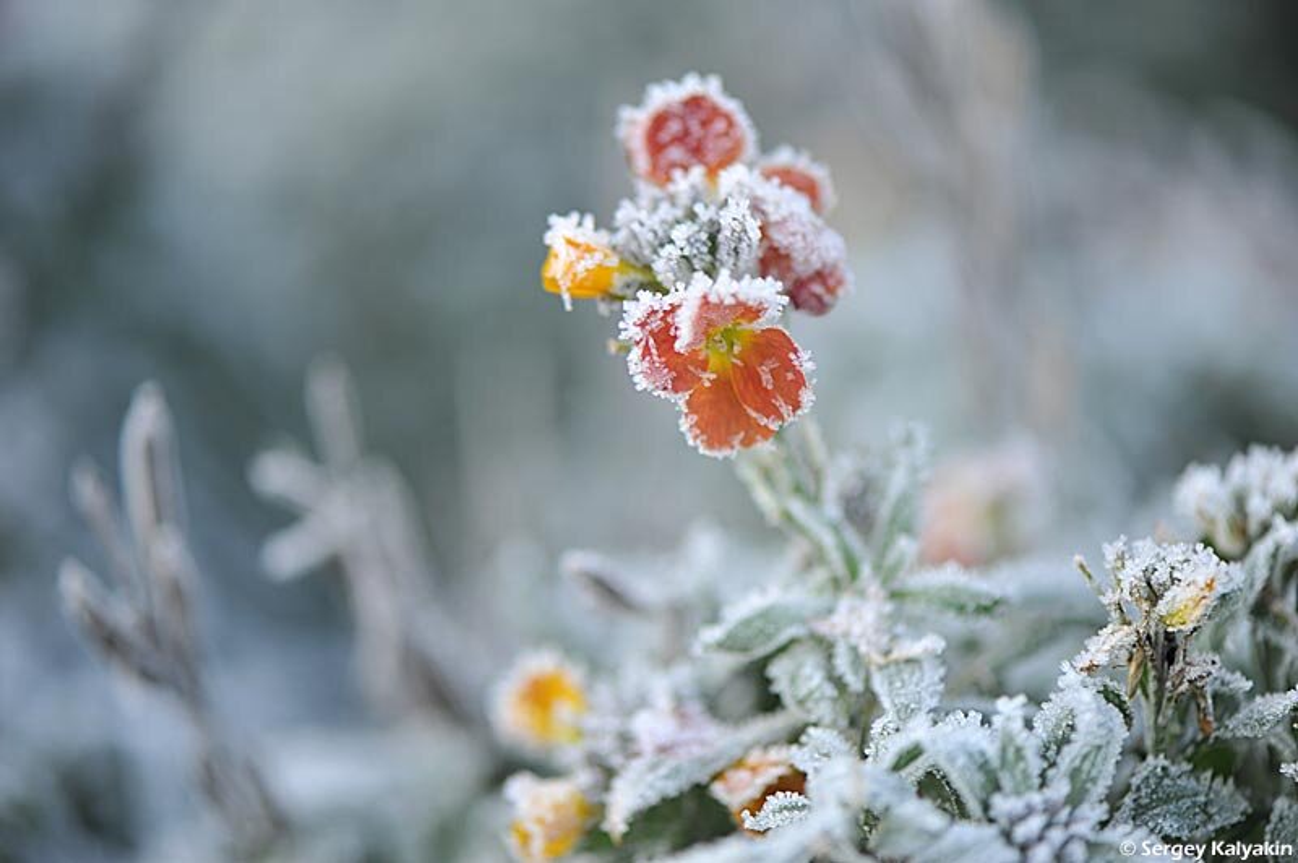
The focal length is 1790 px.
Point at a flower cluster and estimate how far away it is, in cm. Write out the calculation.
Location: (708, 263)
Endpoints: (675, 81), (740, 448)
Size in the image = √((740 − 675)² + (448 − 81)²) = 373 px
Real size ≈ 4.3 cm
Distance = focal length × real size ÷ size in the image = 1790 × 4.3 ÷ 373 = 20.6 cm
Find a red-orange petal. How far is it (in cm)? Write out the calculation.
Location: (687, 130)
Endpoints: (623, 141), (747, 119)
Size in the image = √((747 − 623)² + (141 − 119)²) = 126 px
Real size ≈ 1.6 cm
Distance = focal length × real size ÷ size in the image = 1790 × 1.6 ÷ 126 = 22.7 cm
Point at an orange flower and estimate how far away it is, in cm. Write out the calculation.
Location: (719, 360)
Endpoints: (641, 294), (789, 420)
Size in the image = √((789 − 641)² + (420 − 294)²) = 194 px
Real size ≈ 2.2 cm
Distance = focal length × real size ÷ size in the image = 1790 × 2.2 ÷ 194 = 20.3 cm
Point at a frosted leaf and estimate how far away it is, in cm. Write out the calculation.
Location: (682, 769)
Endpoints: (604, 810), (787, 716)
Size in the image = √((787 − 604)² + (810 − 716)²) = 206 px
Real size ≈ 2.6 cm
Distance = focal length × real size ÷ size in the image = 1790 × 2.6 ÷ 206 = 22.6 cm
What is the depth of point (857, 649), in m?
0.219
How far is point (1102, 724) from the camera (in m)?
0.194
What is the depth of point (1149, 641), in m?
0.203
